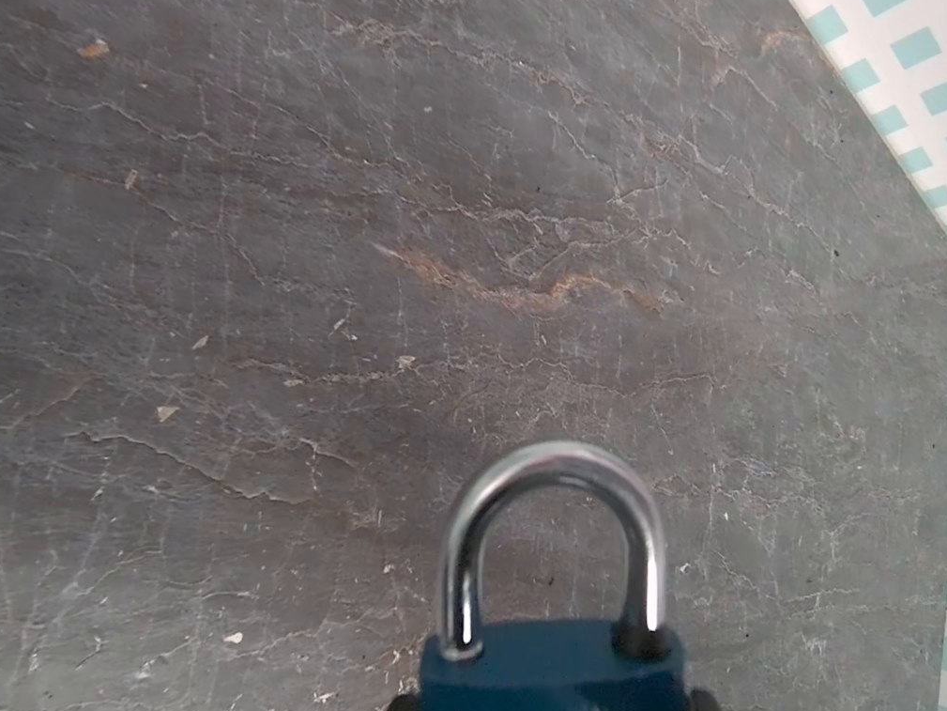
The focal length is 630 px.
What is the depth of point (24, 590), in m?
0.185
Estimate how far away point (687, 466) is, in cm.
37.1
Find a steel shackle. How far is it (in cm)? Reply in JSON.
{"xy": [557, 461], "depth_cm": 8.8}
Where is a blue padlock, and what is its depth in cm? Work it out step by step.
Location: (557, 701)
Edges: (420, 680), (682, 680)
Apparent size = 682 - 420 = 262 px
Physical size ≈ 3.5 cm
Depth = focal length * physical size / apparent size = 630 * 3.5 / 262 = 8.4 cm
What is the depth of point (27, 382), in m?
0.188
